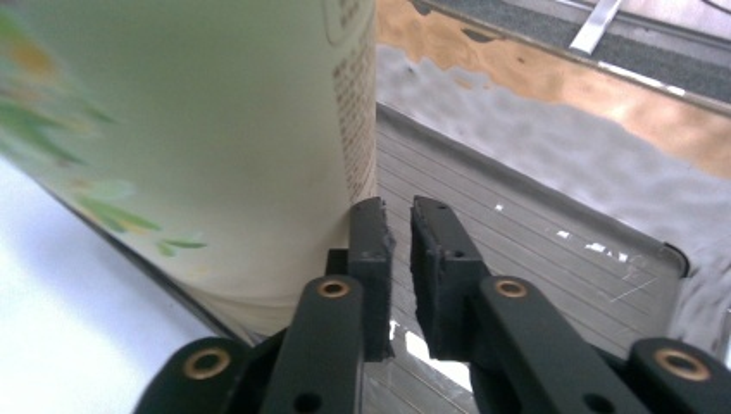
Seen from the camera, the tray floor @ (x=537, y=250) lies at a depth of 0.183 m.
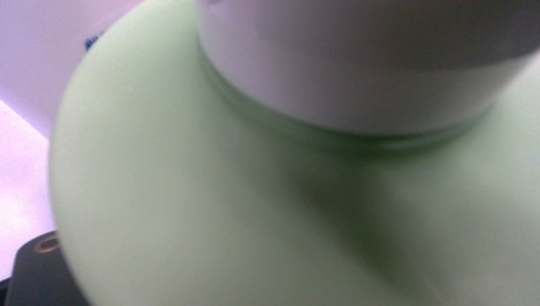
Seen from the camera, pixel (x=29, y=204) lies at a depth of 0.238 m.
